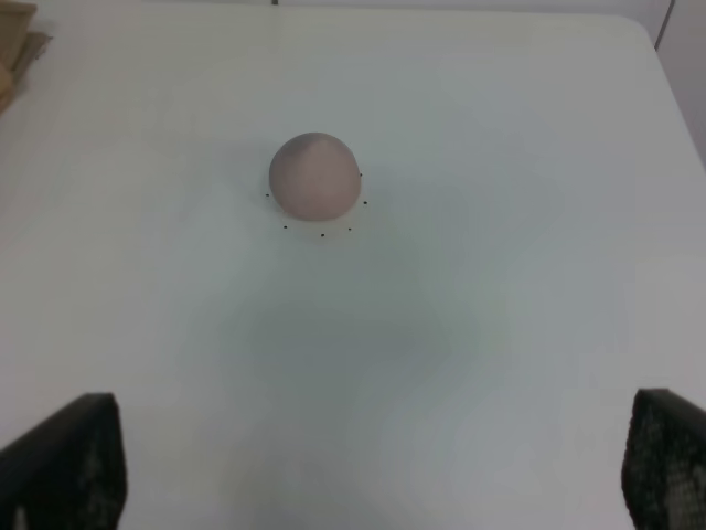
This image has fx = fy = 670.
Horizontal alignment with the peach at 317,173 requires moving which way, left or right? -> left
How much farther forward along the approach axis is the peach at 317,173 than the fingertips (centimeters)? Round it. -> 36
